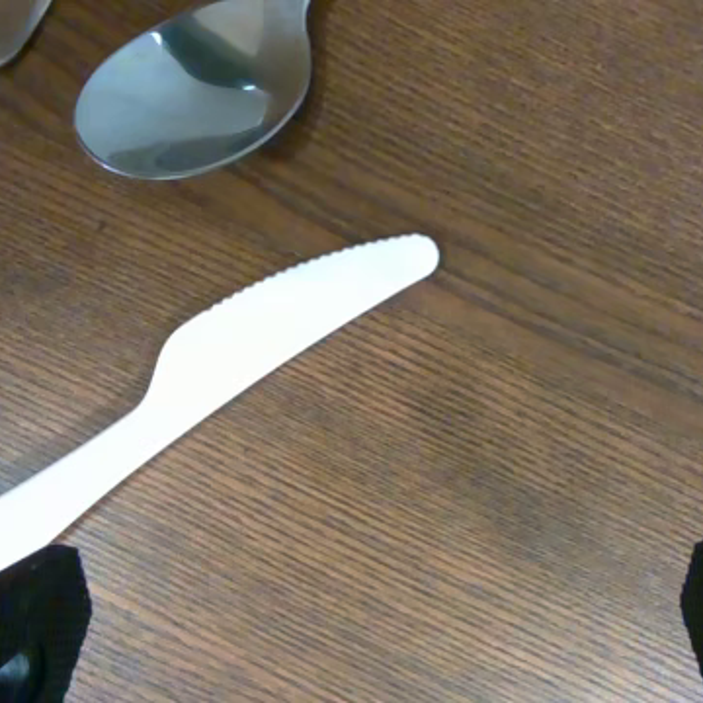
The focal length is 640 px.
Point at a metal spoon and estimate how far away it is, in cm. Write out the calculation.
Location: (190, 96)
Endpoints: (78, 135), (309, 49)
Size in pixels = √((309 - 78)² + (135 - 49)²) = 246 px
Physical size ≈ 6.0 cm
Distance = focal length × physical size / size in pixels = 640 × 6.0 / 246 = 15.6 cm
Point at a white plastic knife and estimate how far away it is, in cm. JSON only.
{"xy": [252, 332], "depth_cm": 16.0}
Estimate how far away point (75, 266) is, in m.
0.164
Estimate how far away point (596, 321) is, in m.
0.162
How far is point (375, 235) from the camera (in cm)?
16.4
